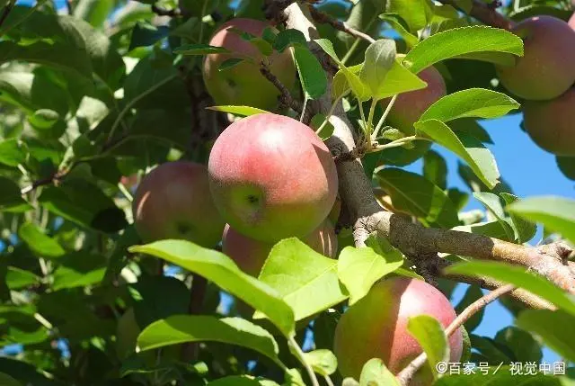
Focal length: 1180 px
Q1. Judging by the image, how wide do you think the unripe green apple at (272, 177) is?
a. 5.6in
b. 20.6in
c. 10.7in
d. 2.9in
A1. d.

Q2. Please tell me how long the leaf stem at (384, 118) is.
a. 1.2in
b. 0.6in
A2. a.

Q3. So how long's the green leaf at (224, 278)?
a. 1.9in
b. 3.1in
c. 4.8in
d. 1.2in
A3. b.

